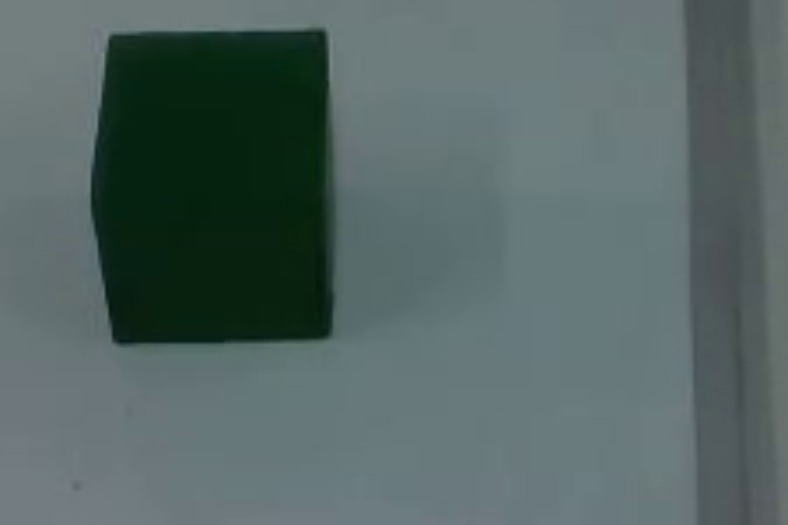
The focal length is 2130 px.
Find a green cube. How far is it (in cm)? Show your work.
Location: (218, 183)
Edges: (211, 33), (211, 341)
Size in the image = 341 - 33 = 308 px
True size ≈ 6.7 cm
Distance from the camera = focal length * true size / size in the image = 2130 * 6.7 / 308 = 46.3 cm
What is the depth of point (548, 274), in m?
0.480
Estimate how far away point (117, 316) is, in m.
0.463
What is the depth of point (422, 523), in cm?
43.7
